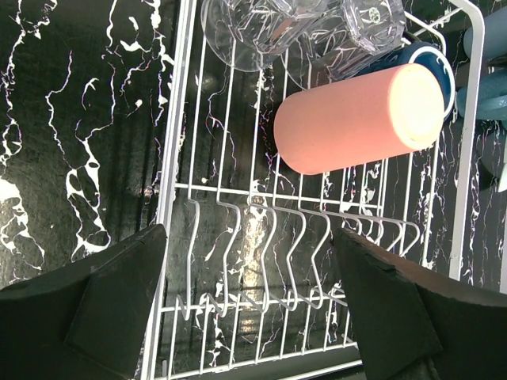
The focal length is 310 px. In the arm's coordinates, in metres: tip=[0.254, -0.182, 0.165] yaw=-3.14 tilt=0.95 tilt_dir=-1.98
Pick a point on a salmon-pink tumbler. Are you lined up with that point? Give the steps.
Salmon-pink tumbler: at (384, 114)
Going straight down, the gripper lands at: (169, 209)
Error right in the picture ≈ 0.104 m
Error up in the picture ≈ 0.072 m
Picture right, in the arm's axes = (cos(yaw), sin(yaw)) = (cos(-3.14), sin(-3.14)) = (-1.000, -0.002)
Picture up, in the arm's axes = (-sin(yaw), cos(yaw)) = (0.002, -1.000)
Move = error right · picture right + error up · picture up = 0.104 · (-1.000, -0.002) + 0.072 · (0.002, -1.000) = (-0.104, -0.072) m
Goal = tip + move = (0.254, -0.182) + (-0.104, -0.072) = (0.150, -0.254) m
Distance to move = √((-0.104)² + (-0.072)²) = 0.126 m
Lined up (within 0.02 m)? 0.126 ≥ 0.02, so no
